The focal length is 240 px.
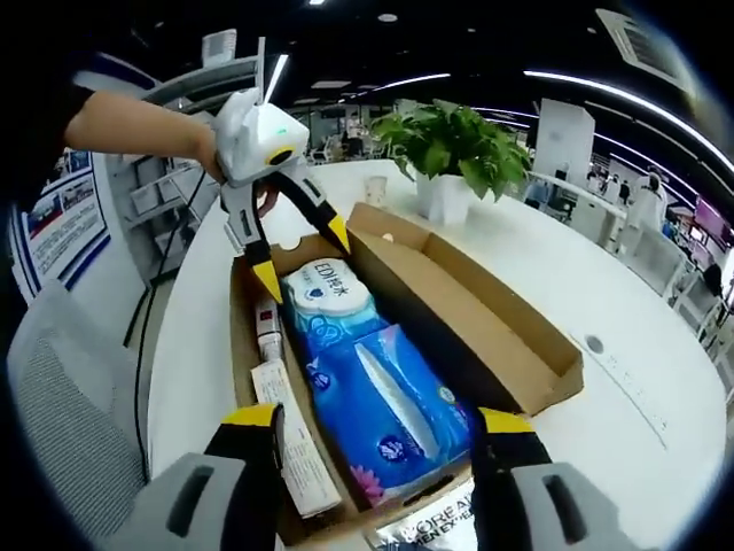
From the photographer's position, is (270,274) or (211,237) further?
(211,237)

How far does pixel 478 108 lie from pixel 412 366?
6.575m

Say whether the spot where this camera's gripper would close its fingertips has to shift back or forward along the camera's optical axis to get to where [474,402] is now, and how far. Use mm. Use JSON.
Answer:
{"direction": "forward", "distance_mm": 25}

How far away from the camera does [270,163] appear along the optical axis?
6.55 inches

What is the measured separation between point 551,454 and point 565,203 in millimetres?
4254

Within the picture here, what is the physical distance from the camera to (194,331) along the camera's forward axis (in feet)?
0.901

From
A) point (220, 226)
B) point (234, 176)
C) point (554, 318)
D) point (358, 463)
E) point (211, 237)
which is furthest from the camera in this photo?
point (220, 226)

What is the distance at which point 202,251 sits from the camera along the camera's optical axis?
1.523 ft

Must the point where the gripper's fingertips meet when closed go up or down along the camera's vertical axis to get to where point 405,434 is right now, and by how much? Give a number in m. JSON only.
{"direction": "down", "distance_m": 0.034}

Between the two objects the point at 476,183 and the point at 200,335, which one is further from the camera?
the point at 476,183

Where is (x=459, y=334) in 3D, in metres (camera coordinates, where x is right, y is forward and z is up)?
(0.059, 0.166, -0.028)

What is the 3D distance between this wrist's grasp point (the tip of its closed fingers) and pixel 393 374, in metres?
0.046

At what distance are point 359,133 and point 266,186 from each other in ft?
19.274

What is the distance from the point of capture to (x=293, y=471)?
0.360ft

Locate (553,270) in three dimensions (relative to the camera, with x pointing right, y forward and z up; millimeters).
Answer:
(378, 419, 56)

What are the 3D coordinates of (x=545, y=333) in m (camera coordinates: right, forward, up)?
(0.198, 0.234, -0.044)

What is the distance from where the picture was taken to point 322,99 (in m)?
4.531

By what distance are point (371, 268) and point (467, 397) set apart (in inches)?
6.55

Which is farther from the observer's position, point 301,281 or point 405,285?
point 301,281

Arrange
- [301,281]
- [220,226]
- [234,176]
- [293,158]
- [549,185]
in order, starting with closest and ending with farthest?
[234,176] < [293,158] < [301,281] < [220,226] < [549,185]

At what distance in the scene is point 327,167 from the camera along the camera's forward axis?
130.2cm

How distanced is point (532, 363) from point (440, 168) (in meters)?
0.363

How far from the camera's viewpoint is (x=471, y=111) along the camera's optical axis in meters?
0.369

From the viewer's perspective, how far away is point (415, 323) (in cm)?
20.8

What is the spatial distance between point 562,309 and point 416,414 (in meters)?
0.339

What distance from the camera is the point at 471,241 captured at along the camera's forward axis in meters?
0.491

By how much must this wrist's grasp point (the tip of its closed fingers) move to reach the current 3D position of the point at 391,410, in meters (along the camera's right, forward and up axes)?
(-0.002, 0.024, -0.022)
